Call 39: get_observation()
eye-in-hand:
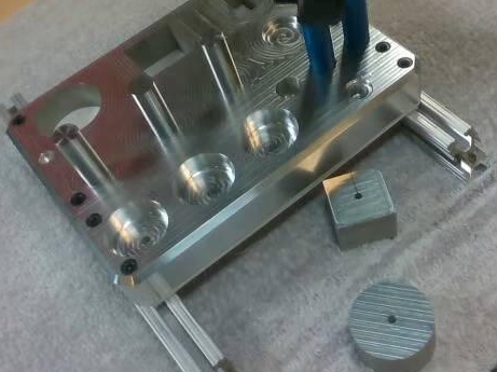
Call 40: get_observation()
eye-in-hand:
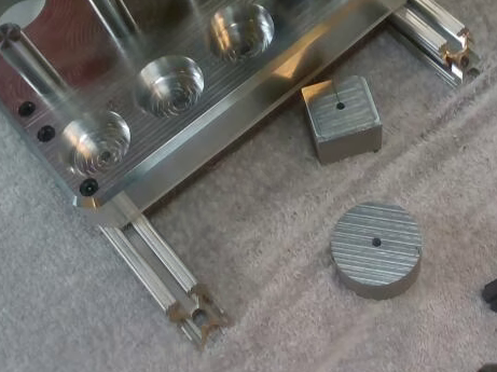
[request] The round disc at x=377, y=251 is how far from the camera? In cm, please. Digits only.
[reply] 35.4
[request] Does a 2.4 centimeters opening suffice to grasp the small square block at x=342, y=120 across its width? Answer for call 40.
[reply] No.
